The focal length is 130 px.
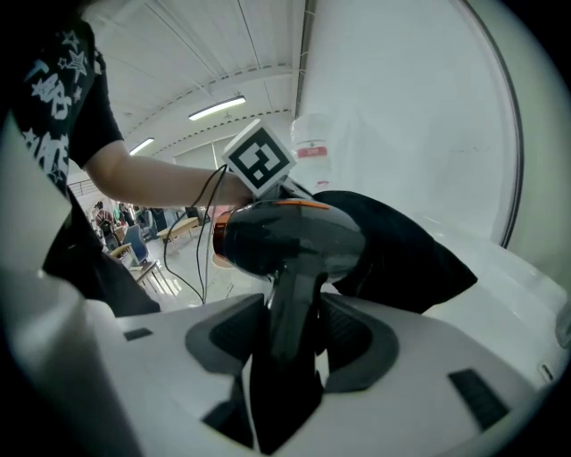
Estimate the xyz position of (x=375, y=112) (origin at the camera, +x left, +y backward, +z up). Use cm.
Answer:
(-40.2, -45.2, 52.6)

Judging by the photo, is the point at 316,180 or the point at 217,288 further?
the point at 217,288

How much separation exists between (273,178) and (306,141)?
78.8cm

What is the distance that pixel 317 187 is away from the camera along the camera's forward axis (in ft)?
2.944

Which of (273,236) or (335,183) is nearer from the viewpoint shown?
(273,236)

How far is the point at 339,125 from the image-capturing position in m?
0.778

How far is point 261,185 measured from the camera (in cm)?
15.6

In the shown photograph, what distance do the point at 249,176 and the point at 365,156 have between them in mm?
755

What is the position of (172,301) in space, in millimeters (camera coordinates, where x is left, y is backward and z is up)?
(1324, -1124, -863)

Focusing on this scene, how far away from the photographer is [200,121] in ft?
8.617

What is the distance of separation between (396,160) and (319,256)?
58.9 centimetres

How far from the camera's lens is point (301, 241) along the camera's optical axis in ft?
0.310

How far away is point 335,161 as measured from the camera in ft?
2.884

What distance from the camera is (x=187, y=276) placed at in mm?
1518

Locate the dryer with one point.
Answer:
[291,234]

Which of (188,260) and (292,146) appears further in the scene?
(188,260)

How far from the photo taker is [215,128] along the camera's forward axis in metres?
3.144

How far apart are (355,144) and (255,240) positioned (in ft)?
3.025
